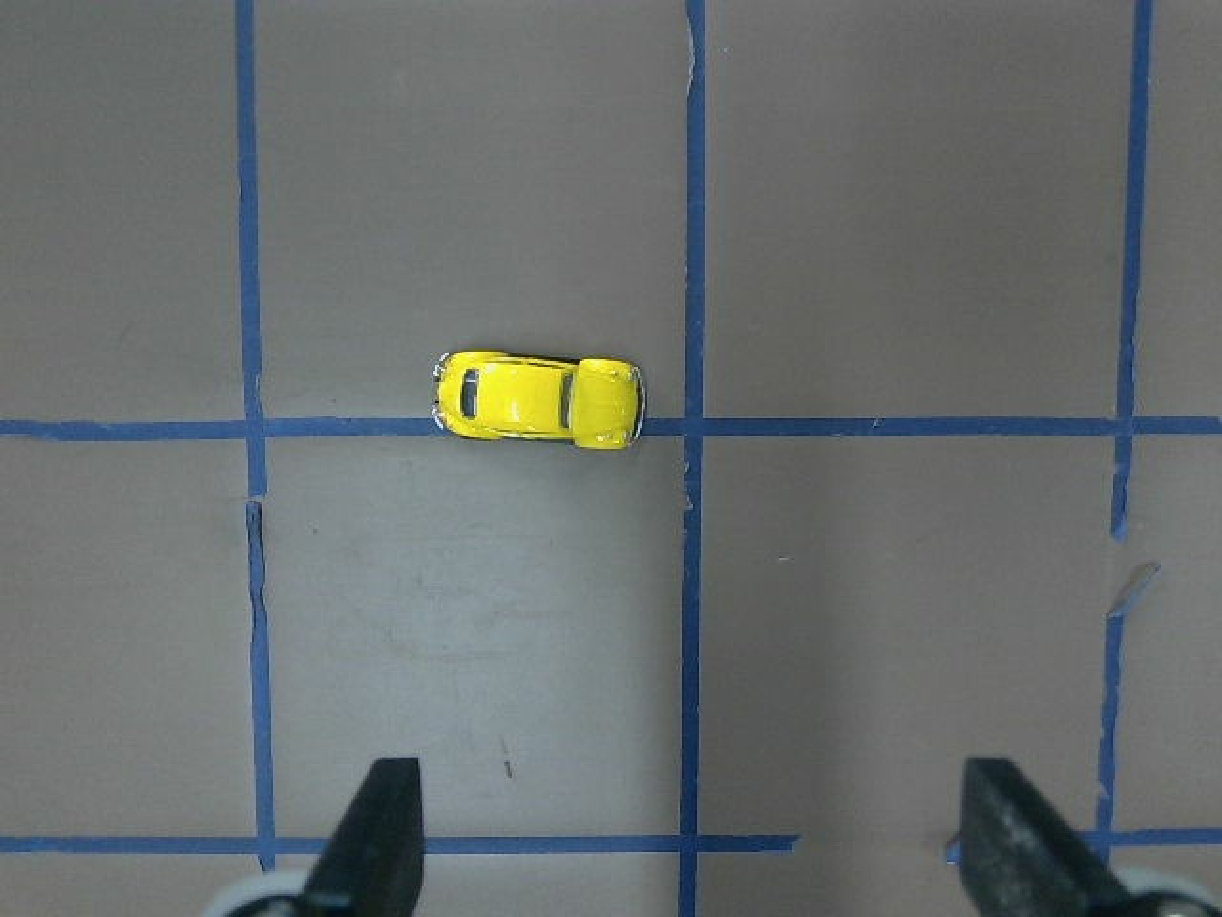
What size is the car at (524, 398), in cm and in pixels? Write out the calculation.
True size ~ 11.1 cm
Edges: (434, 392), (644, 406)
Size in the image = sqrt((644 - 434)**2 + (406 - 392)**2) = 210 px
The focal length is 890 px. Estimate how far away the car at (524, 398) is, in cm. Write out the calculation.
Depth = focal length * true size / size in the image = 890 * 11.1 / 210 = 47.0 cm
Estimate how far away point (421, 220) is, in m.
0.481
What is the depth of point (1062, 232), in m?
0.486
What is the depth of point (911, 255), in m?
0.486
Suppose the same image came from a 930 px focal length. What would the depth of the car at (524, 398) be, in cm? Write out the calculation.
Depth = focal length * true size / size in the image = 930 * 11.1 / 210 = 49.2 cm
